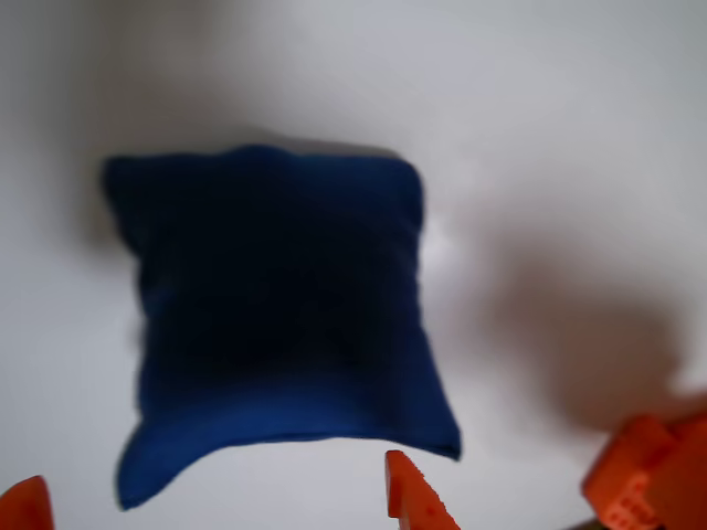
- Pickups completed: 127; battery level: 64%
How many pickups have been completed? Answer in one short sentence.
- 127 pickups have been completed.
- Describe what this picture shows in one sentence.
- A dark blue square cushion-like bag lies on a pale surface, with orange gripper parts at the bottom edge and a blurry orange-red object at the lower right.
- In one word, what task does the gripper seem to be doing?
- Grasping
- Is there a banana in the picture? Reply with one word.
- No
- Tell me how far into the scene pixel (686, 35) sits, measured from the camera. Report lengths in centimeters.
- 14.4 cm
